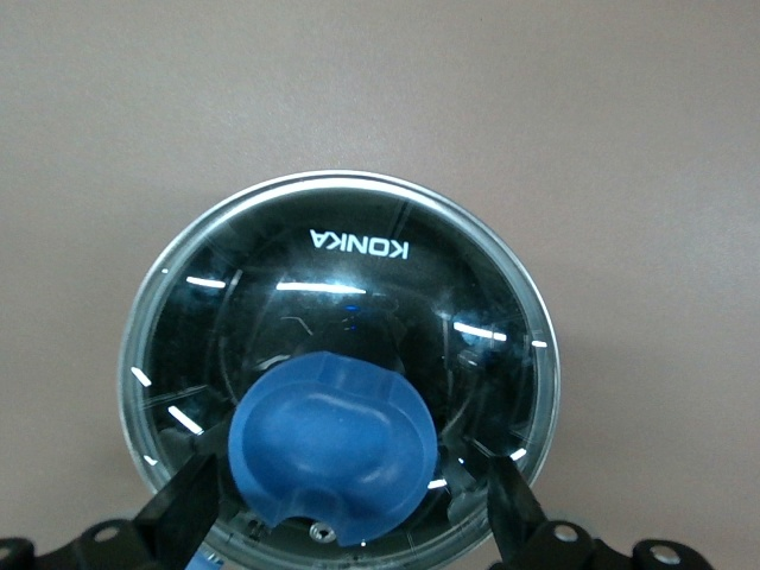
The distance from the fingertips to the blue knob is 4.0 centimetres.
